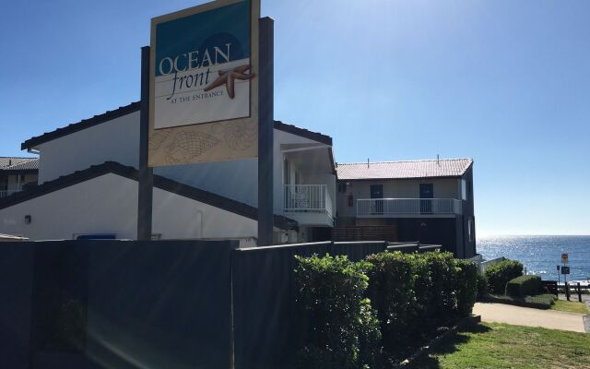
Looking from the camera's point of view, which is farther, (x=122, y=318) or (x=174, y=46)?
(x=174, y=46)

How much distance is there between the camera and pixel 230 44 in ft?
28.0

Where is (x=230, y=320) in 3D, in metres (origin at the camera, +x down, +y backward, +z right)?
(1.39, -5.17, -0.66)

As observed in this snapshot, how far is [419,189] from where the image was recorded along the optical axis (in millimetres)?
35625

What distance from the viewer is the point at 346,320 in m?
6.31

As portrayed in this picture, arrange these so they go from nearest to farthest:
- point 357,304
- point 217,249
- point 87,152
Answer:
1. point 217,249
2. point 357,304
3. point 87,152

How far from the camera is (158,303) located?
550 centimetres

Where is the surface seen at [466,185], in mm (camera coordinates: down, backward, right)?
(103, -37562, 12773)

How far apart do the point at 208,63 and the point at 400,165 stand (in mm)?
31816

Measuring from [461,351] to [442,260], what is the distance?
245cm

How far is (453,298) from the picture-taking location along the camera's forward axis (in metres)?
12.1

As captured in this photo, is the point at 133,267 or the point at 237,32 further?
the point at 237,32

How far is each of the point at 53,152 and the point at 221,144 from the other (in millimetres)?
11798

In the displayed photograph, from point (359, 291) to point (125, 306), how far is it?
9.18 feet

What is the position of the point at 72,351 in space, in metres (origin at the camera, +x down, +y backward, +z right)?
(1.95, -5.91, -2.60)

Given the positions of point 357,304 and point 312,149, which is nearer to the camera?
point 357,304

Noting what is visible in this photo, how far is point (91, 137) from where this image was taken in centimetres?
1761

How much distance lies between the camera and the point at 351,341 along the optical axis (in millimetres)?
6375

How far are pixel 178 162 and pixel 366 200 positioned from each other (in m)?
25.1

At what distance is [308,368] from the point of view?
6094 millimetres

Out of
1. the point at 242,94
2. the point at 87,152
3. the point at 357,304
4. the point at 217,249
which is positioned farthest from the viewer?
the point at 87,152

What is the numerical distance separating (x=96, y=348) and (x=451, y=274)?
8635 mm

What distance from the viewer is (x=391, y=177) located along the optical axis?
117 ft
